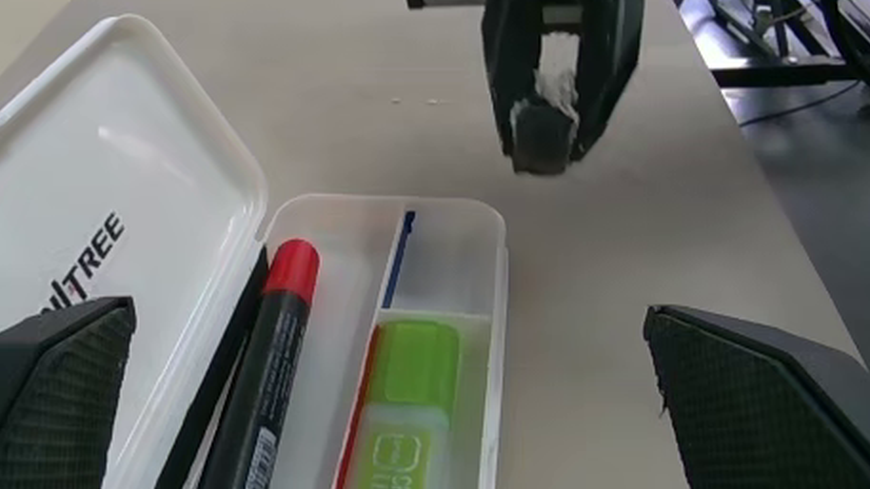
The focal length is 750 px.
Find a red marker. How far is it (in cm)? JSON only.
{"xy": [235, 484], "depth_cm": 19.4}
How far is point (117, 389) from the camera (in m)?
0.099
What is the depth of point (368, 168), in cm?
32.7
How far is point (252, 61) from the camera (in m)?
0.410
